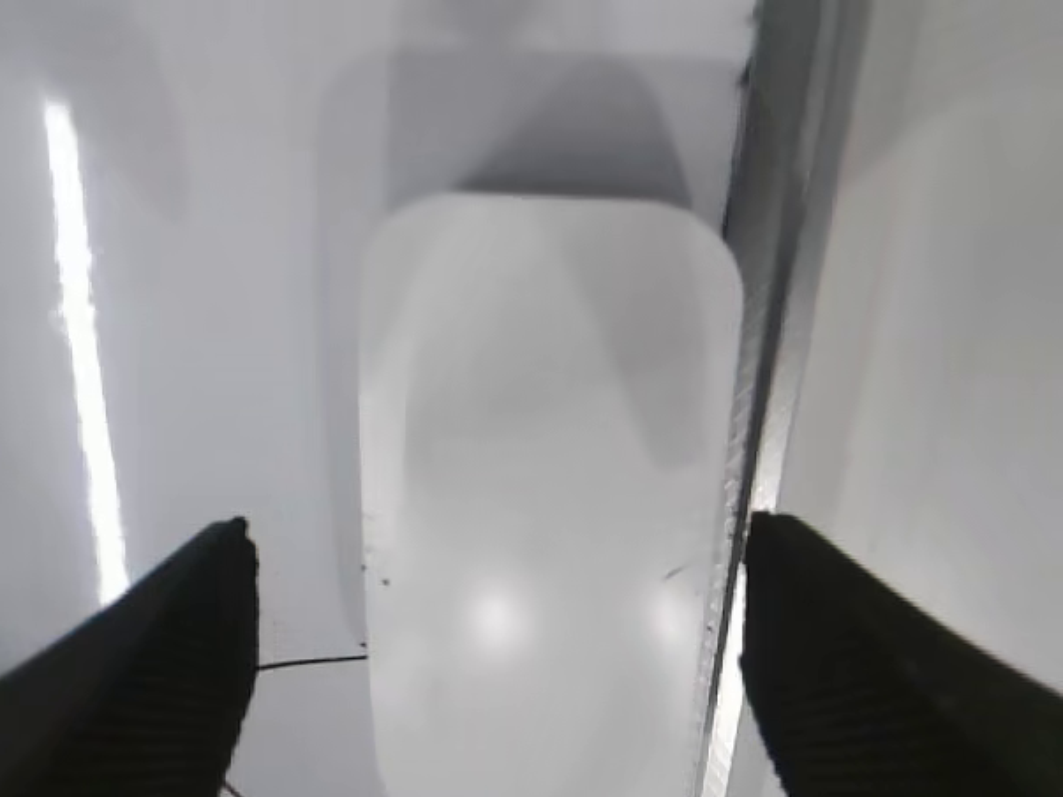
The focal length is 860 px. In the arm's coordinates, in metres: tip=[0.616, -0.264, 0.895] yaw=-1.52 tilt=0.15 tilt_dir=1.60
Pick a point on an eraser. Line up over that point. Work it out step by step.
Eraser: pixel (543, 512)
Where the gripper would land: (523, 440)
Gap right in the picture ≈ 0.003 m
Gap up in the picture ≈ -0.014 m
Picture right, in the arm's axes = (cos(yaw), sin(yaw)) = (cos(-1.52), sin(-1.52)) = (0.051, -0.999)
Picture up, in the arm's axes = (-sin(yaw), cos(yaw)) = (0.999, 0.051)
Move = gap right × picture right + gap up × picture up = 0.003 × (0.051, -0.999) + (-0.014) × (0.999, 0.051) = (-0.014, -0.004) m
Goal = tip + move = (0.616, -0.264) + (-0.014, -0.004) = (0.602, -0.268) m
Distance to move = √((-0.014)² + (-0.004)²) = 0.015 m
Already lined up (within 0.02 m)? 0.015 < 0.02, so yes
